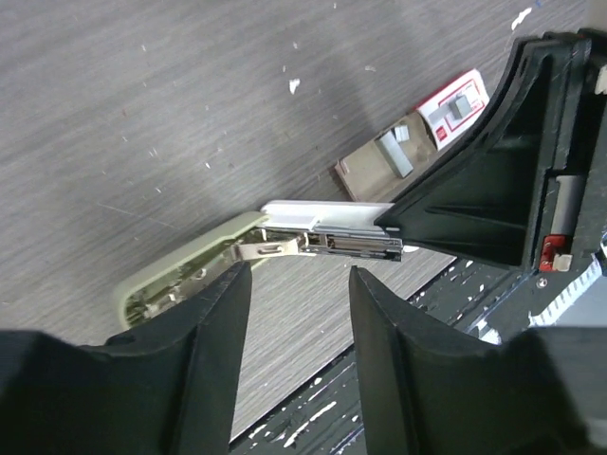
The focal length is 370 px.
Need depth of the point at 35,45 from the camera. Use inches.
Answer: 8.0 in
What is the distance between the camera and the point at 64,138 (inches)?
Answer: 8.3 in
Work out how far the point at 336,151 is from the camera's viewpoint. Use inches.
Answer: 10.8 in
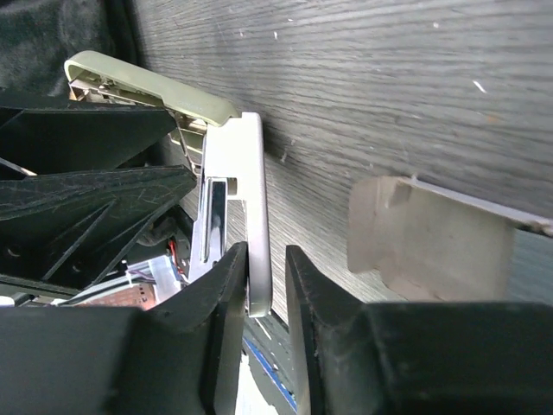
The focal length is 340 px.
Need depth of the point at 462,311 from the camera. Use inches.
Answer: 1.3 in
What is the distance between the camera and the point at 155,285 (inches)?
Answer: 31.0 in
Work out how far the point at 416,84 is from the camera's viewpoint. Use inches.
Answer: 4.0 in
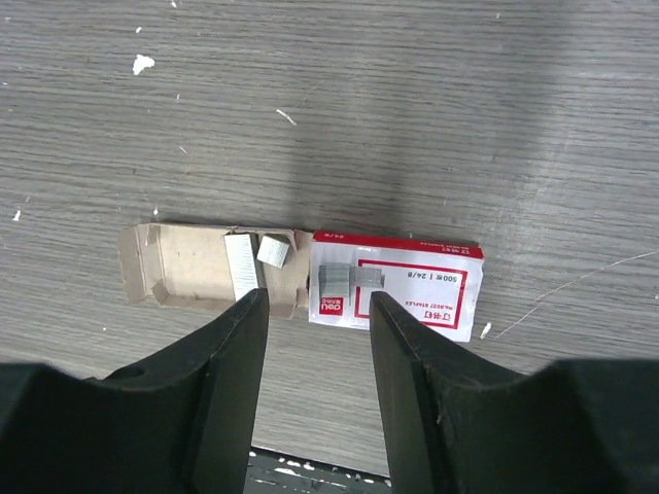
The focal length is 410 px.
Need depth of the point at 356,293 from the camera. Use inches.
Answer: 6.6 in
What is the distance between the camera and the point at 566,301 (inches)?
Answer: 6.5 in
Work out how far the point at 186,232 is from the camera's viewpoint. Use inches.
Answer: 7.4 in
